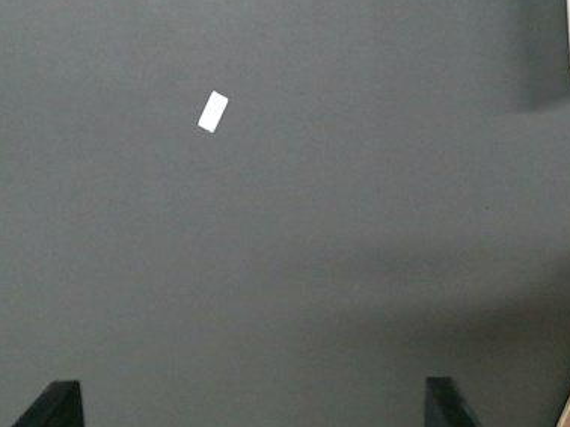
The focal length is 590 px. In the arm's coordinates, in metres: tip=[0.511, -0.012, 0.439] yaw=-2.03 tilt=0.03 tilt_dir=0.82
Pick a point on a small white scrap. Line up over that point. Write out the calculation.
Small white scrap: at (213, 112)
Spot straight below the gripper: (291, 180)
Gap right in the picture ≈ -0.076 m
Gap up in the picture ≈ 0.068 m
Picture right, in the arm's axes = (cos(yaw), sin(yaw)) = (cos(-2.03), sin(-2.03)) = (-0.443, -0.896)
Picture up, in the arm's axes = (-sin(yaw), cos(yaw)) = (0.896, -0.443)
Move = gap right × picture right + gap up × picture up = -0.076 × (-0.443, -0.896) + 0.068 × (0.896, -0.443) = (0.095, 0.038) m
Target = tip + move = (0.511, -0.012) + (0.095, 0.038) = (0.606, 0.026) m
Length of the move = √(0.095² + 0.038²) = 0.102 m
Lined up before moving (within 0.02 m)? 0.102 ≥ 0.02, so no
